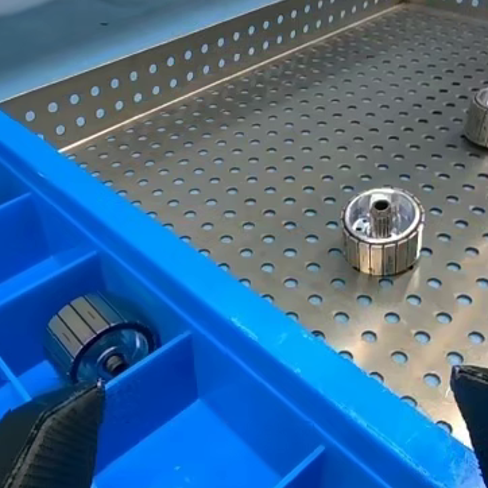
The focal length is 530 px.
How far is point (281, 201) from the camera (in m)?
0.292
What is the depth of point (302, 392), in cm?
12.9
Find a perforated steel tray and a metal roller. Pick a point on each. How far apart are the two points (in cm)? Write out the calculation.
Perforated steel tray: pixel (248, 166), depth ≈ 31.7 cm
Metal roller: pixel (383, 220), depth ≈ 23.8 cm
Gap across the image ≈ 7.4 cm
Depth gap = 31.7 − 23.8 = 7.9 cm
Total distance = √(gap across the image² + depth gap²) = √(7.4² + 7.9²) = 10.8 cm
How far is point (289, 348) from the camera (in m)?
0.135
